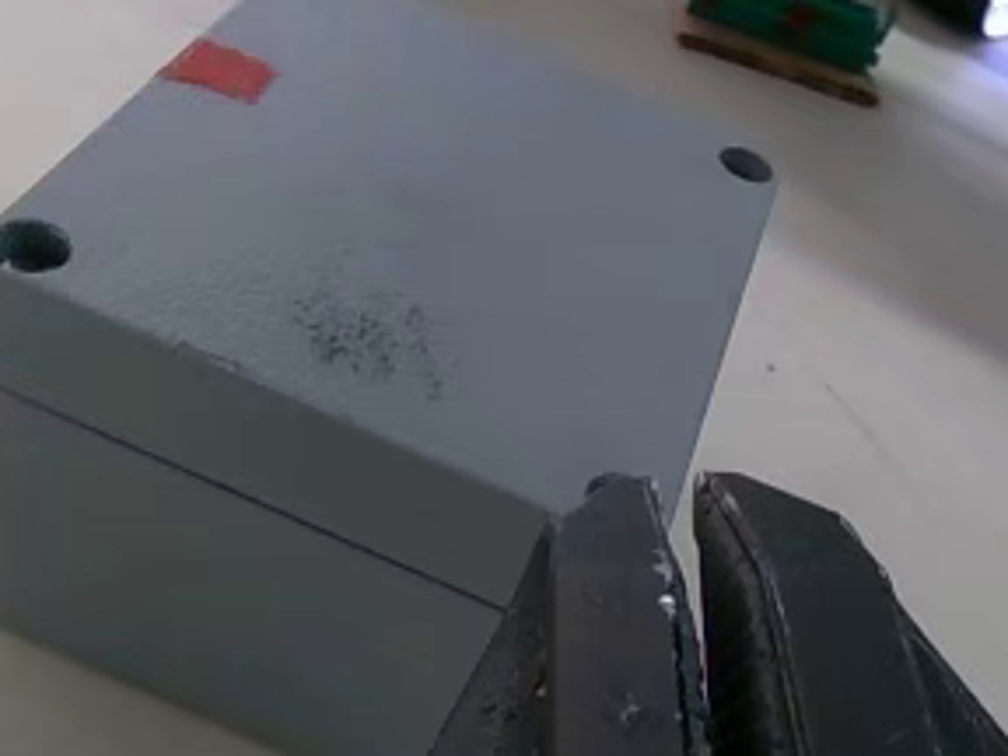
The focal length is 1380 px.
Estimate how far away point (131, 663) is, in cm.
16.0
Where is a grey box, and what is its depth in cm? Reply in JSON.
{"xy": [341, 316], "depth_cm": 13.8}
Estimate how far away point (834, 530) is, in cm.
8.3
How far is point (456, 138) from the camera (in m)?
0.168
